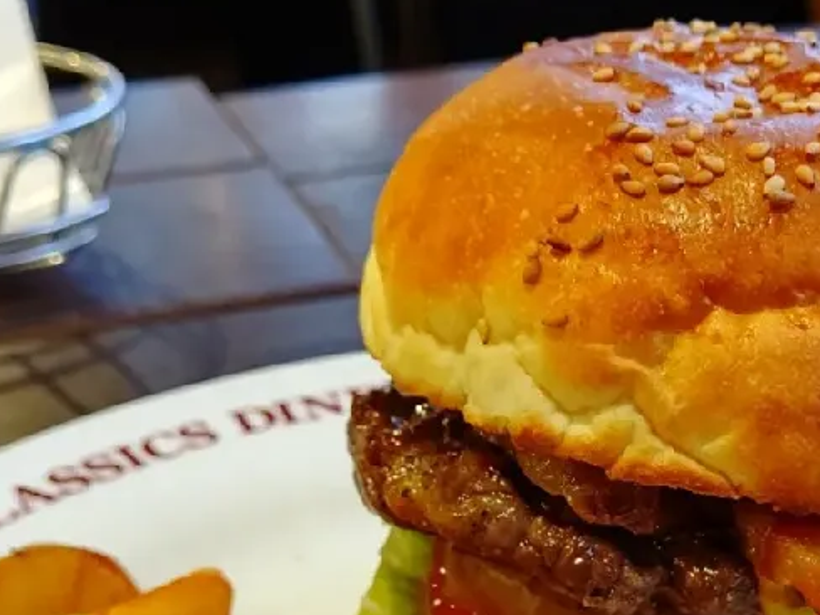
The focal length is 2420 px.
**Question:** how far apart the burnished bun crust @ (x=751, y=274) and the hamburger @ (x=740, y=452)
**Answer:** 0.024 m

